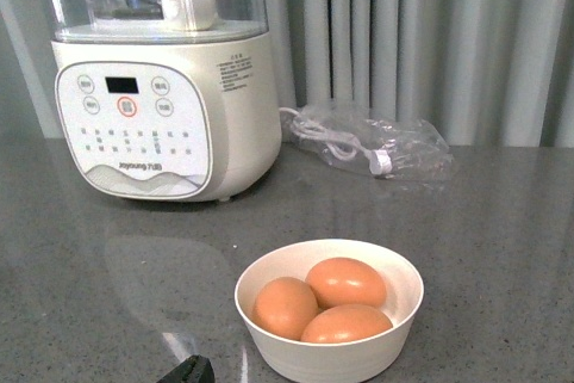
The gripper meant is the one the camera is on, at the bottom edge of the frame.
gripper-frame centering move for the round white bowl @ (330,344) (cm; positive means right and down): [-2, 10]
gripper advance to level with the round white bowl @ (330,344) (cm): 12
